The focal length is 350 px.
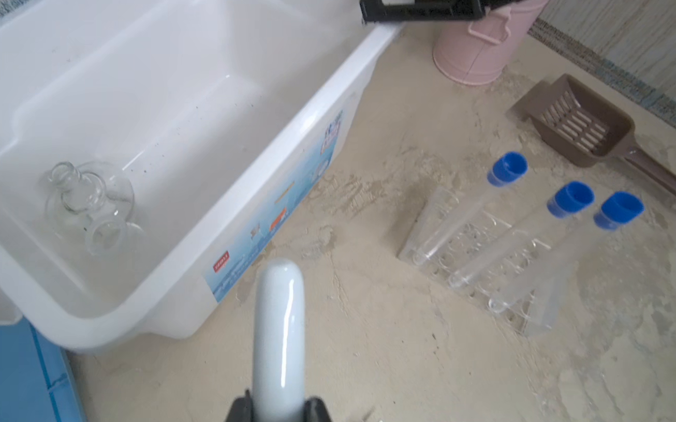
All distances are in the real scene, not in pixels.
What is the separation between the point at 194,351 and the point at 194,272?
16.9cm

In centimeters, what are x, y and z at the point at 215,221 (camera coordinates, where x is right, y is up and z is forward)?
(-6.5, -0.5, 17.4)

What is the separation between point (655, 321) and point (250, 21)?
491mm

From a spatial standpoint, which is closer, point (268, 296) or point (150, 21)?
point (268, 296)

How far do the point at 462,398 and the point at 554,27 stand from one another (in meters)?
0.544

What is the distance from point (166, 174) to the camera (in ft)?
1.211

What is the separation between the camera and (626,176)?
465 millimetres

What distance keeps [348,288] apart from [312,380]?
0.289 feet

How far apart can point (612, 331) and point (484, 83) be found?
0.300 m

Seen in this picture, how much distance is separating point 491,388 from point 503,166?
0.660 ft

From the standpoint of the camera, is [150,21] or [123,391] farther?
[150,21]

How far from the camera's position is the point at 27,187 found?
265mm

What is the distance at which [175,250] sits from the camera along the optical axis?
164 millimetres

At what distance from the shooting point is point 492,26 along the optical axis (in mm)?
429

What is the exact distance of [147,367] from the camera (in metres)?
0.287

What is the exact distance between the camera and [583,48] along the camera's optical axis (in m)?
0.589

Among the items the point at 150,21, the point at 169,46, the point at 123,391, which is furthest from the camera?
the point at 169,46

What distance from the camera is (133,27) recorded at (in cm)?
30.6

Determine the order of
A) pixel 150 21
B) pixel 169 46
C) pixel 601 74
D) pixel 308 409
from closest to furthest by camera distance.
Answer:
pixel 308 409, pixel 150 21, pixel 169 46, pixel 601 74

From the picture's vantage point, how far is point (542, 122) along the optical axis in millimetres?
456

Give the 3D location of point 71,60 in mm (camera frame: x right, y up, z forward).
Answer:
(-228, 120, 266)

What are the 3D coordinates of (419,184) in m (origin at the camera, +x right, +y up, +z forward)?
(0.087, 0.028, 0.419)

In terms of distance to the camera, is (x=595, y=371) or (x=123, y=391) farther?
(x=595, y=371)
